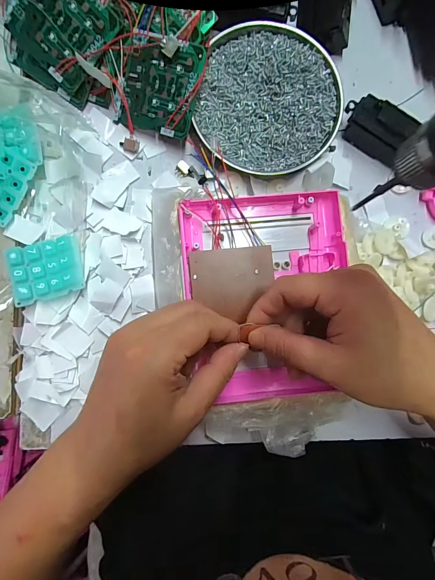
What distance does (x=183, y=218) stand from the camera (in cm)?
26.3

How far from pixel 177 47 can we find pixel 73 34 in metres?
0.087

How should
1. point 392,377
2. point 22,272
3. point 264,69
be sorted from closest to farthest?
1. point 392,377
2. point 22,272
3. point 264,69

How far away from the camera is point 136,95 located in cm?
28.2

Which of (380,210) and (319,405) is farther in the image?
(380,210)

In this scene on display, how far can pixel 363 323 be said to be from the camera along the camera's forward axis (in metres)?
0.174

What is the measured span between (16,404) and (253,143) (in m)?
0.315

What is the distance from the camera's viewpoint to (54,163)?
0.290m

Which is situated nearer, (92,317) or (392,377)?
(392,377)

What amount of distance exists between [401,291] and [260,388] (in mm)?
162

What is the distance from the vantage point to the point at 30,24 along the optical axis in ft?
0.867

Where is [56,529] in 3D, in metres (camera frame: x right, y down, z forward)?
(-0.091, 0.136, 0.183)

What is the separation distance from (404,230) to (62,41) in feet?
1.121

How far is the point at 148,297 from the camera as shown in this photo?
283 millimetres

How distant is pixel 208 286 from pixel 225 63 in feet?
0.666

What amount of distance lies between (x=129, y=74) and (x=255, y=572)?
0.384 metres

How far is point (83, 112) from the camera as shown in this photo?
0.972 feet

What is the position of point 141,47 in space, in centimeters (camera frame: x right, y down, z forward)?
(-6.4, -20.5, 27.2)

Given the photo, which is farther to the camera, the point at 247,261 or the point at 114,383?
the point at 247,261

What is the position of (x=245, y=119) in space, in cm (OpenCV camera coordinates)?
(2.6, -15.7, 29.8)

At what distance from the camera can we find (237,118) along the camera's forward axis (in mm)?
297

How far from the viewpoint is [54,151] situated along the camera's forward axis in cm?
28.9

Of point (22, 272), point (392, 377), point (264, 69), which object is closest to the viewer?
point (392, 377)
